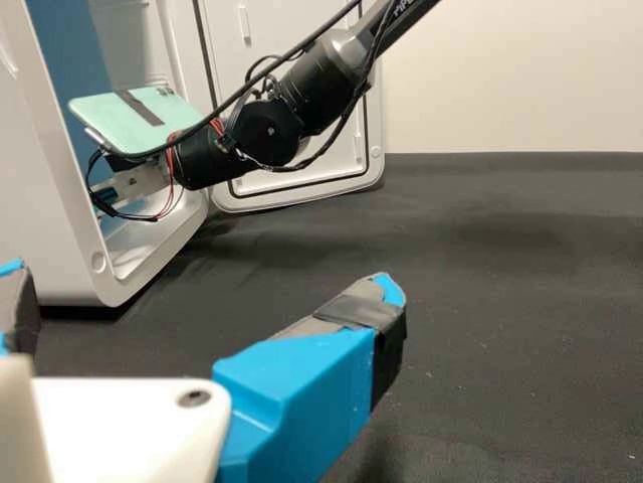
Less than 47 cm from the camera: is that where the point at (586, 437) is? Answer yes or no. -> Yes.
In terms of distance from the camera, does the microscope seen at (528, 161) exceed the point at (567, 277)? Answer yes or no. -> No microscope in this image.
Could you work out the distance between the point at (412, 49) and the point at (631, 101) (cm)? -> 35.8
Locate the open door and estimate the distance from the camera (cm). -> (301, 191), 66.4 cm
